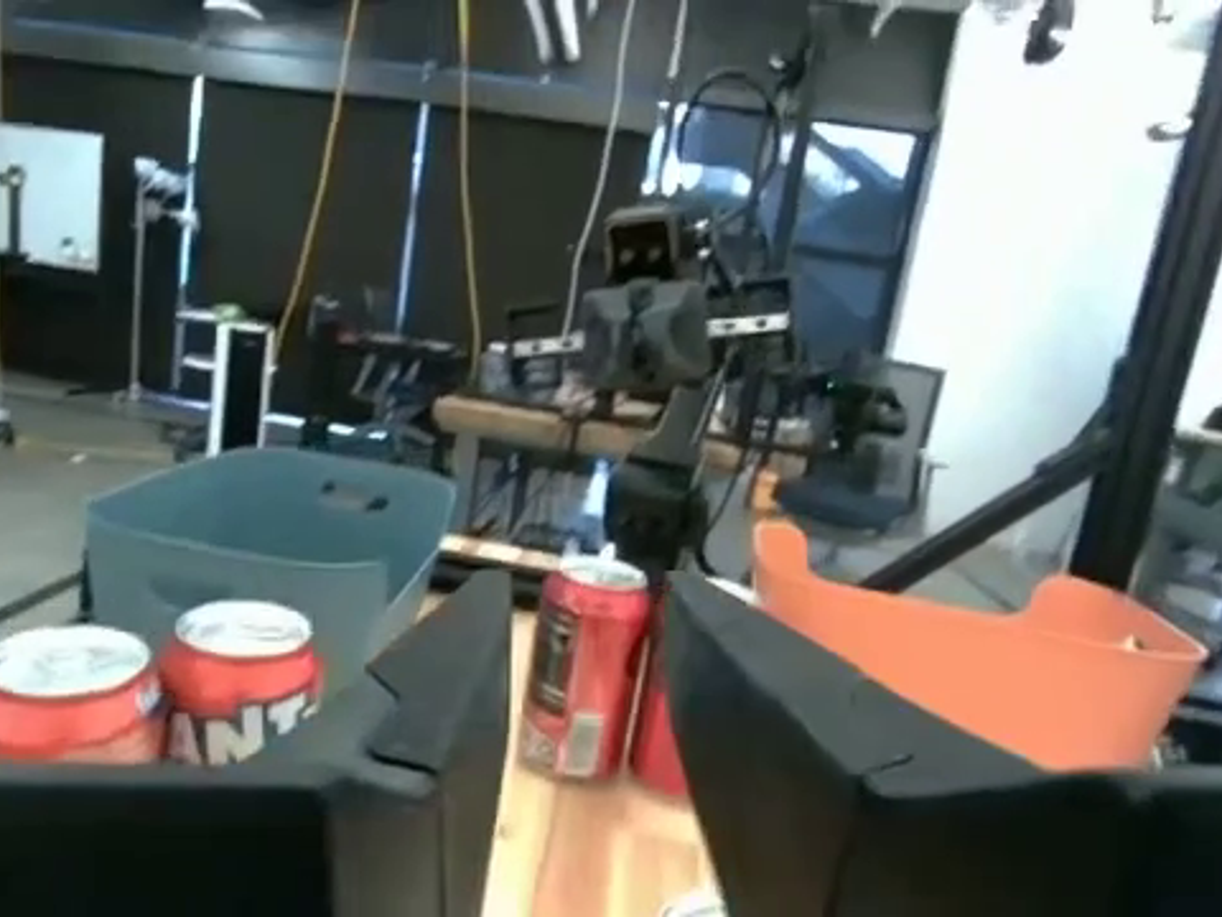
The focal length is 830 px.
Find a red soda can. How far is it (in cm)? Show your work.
Location: (594, 594)
Edges: (564, 776), (604, 558)
Apparent span = sqrt((604 - 564)^2 + (776 - 558)^2) = 222 px
Actual span: about 13.0 cm
Depth = focal length * actual span / apparent span = 830 * 13.0 / 222 = 48.6 cm
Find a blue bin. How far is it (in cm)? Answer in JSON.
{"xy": [306, 531], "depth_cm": 70.8}
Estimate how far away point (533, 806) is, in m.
0.460
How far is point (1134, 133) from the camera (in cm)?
357.7
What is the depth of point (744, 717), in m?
0.076
